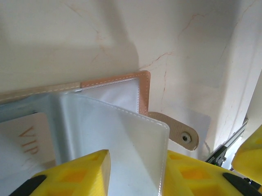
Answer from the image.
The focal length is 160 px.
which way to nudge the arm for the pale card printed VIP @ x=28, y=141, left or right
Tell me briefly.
Left.

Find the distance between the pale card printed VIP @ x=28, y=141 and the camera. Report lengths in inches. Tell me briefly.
Somewhere near 3.2 inches.

